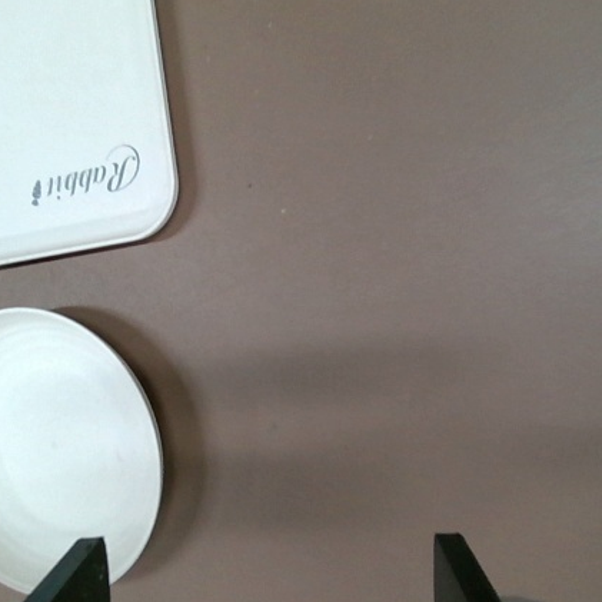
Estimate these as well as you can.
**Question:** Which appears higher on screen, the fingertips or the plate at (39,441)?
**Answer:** The plate at (39,441).

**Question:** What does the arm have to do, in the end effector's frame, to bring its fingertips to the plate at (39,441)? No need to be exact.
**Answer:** 18 centimeters left / 4 centimeters down / 23 centimeters forward.

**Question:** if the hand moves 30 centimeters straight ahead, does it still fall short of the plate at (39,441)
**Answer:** no

